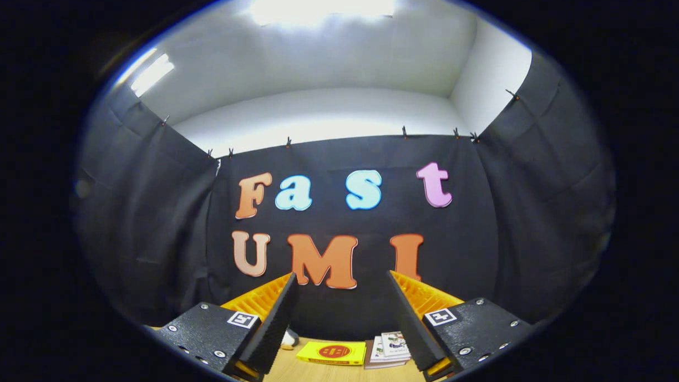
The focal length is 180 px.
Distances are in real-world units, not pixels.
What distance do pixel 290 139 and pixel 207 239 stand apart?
1055 millimetres

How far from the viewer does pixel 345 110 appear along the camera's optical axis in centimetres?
165.0

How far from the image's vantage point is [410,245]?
735 millimetres

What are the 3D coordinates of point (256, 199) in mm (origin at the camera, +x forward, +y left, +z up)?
(1097, 539, -61)

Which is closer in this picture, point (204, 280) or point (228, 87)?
point (204, 280)

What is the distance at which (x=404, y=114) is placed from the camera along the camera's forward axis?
1546 millimetres

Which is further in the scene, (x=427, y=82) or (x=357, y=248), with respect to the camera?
(x=427, y=82)

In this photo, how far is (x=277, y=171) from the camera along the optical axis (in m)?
1.142

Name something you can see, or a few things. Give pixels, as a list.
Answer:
- wooden table (312, 375)

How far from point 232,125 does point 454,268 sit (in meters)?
2.560

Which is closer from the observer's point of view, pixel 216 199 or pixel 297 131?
pixel 216 199

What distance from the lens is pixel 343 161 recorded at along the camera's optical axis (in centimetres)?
101.4

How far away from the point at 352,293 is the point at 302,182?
2.412ft

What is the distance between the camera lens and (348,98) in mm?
1728

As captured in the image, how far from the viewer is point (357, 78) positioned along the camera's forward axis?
166.3cm

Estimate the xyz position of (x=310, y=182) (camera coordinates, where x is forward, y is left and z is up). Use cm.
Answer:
(102.2, 16.5, 5.5)

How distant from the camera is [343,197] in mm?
924

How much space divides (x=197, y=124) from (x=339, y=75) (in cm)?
234.4
